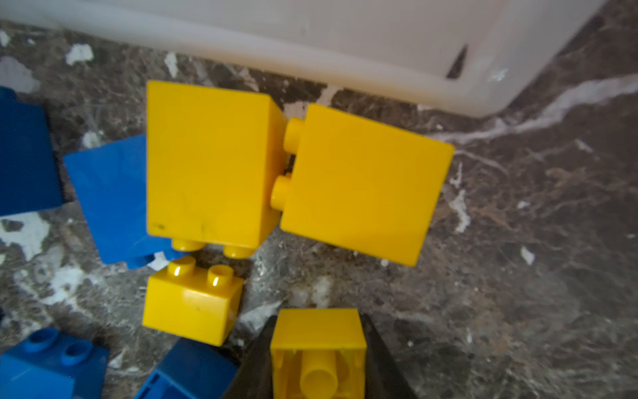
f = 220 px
Input: which of the spot at x=225, y=302 and the spot at x=93, y=337 does the camera see from farther away
Output: The spot at x=93, y=337
Input: Range to the spot at x=157, y=261?
Output: About 9.8 centimeters
Input: Based on this photo, what's the distance between the spot at x=520, y=321 and the spot at x=93, y=337?
Output: About 19.4 centimeters
Input: how far away is the spot at x=520, y=321 from the camera in this shot
Output: About 9.6 centimeters
